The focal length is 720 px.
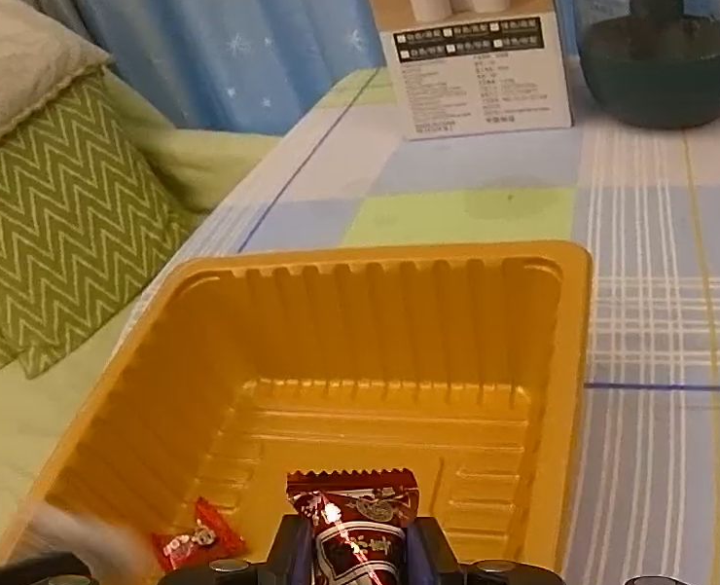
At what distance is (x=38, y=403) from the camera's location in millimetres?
998

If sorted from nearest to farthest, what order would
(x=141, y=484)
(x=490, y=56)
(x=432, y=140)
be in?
(x=141, y=484) → (x=490, y=56) → (x=432, y=140)

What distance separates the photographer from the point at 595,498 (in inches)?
10.95

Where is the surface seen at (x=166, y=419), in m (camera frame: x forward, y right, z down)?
(0.340, -0.093, 0.060)

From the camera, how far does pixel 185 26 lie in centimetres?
126.5

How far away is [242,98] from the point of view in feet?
4.115

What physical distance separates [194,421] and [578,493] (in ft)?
0.618

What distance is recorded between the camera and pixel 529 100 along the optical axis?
1.714ft

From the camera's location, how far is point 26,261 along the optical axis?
3.413 feet

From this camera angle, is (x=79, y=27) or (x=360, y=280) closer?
(x=360, y=280)

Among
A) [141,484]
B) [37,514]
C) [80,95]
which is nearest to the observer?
[37,514]

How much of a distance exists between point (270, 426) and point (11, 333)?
867 mm

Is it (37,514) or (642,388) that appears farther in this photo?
(642,388)

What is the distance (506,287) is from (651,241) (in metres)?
0.129

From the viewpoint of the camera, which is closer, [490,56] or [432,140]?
[490,56]

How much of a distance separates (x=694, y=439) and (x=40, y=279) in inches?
39.48

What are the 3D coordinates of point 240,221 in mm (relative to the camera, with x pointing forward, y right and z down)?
(535, -88, -53)

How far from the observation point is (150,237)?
115.5 centimetres

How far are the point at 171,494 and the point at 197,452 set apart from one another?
0.028 meters

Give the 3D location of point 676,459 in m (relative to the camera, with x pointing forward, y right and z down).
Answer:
(0.280, 0.133, 0.068)

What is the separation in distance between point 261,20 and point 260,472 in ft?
3.178

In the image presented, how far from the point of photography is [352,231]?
483mm

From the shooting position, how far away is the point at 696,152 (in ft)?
1.499
